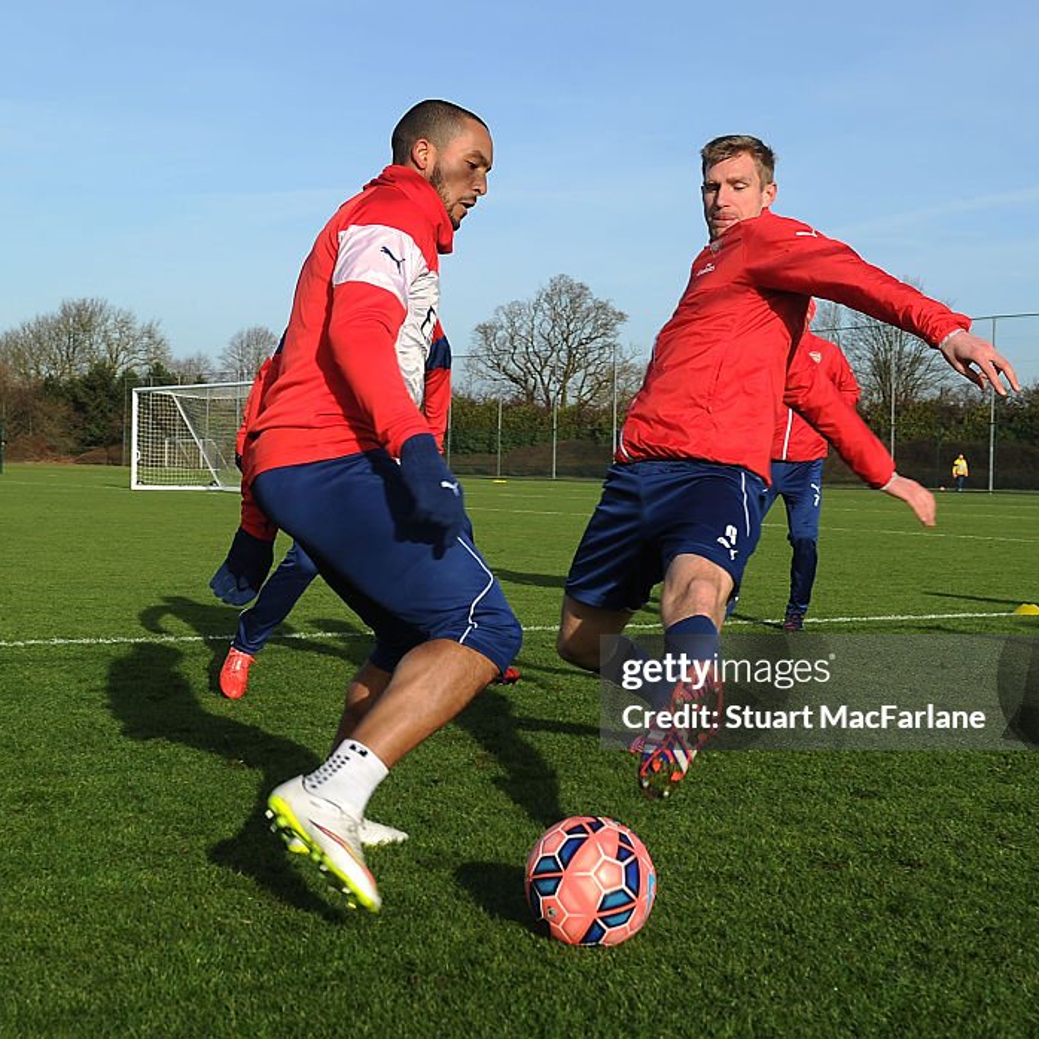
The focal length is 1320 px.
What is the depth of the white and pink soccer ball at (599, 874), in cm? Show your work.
Opposite edges: (525, 881), (657, 881)
Actual span ≈ 30.0 cm
Apparent span = 657 − 525 = 132 px
Depth = focal length × actual span / apparent span = 1320 × 30.0 / 132 = 300.0 cm
